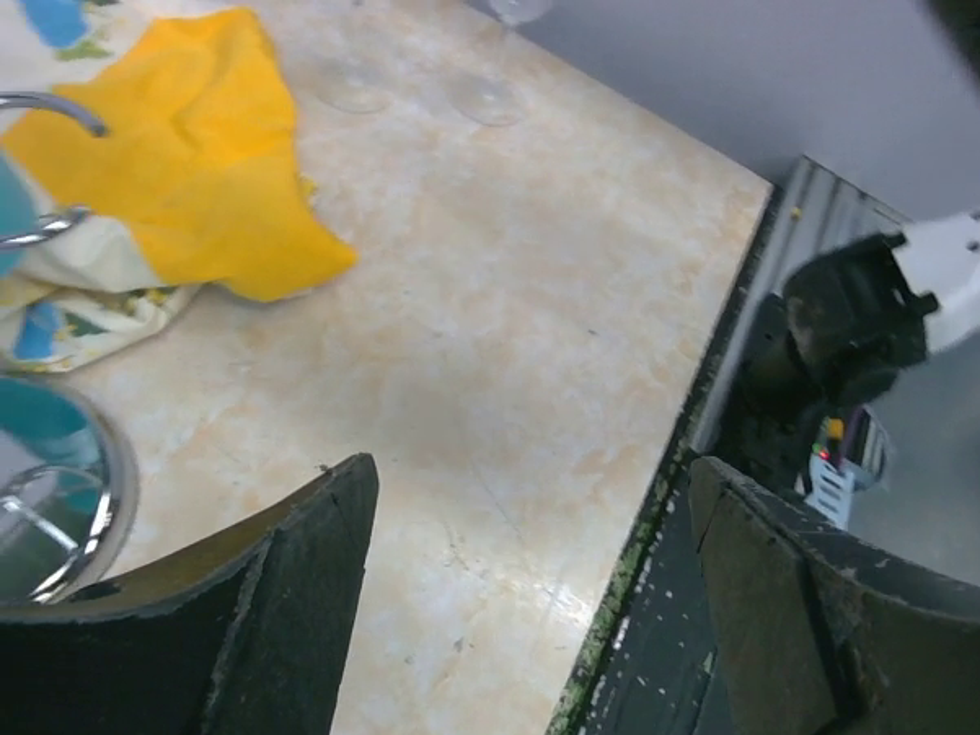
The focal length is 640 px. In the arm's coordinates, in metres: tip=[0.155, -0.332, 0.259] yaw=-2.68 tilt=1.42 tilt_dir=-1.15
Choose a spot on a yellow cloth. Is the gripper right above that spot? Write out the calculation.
Yellow cloth: pixel (193, 170)
Spot straight below the gripper: (428, 645)
Gap right in the picture ≈ -0.183 m
Gap up in the picture ≈ 0.272 m
Picture right, in the arm's axes = (cos(yaw), sin(yaw)) = (cos(-2.68), sin(-2.68)) = (-0.895, -0.445)
Picture up, in the arm's axes = (-sin(yaw), cos(yaw)) = (0.445, -0.895)
Move = gap right × picture right + gap up × picture up = -0.183 × (-0.895, -0.445) + 0.272 × (0.445, -0.895) = (0.285, -0.162) m
Goal = tip + move = (0.155, -0.332) + (0.285, -0.162) = (0.440, -0.494) m
Distance to move = √(0.285² + (-0.162)²) = 0.328 m
Lined up (within 0.02 m)? 0.328 ≥ 0.02, so no
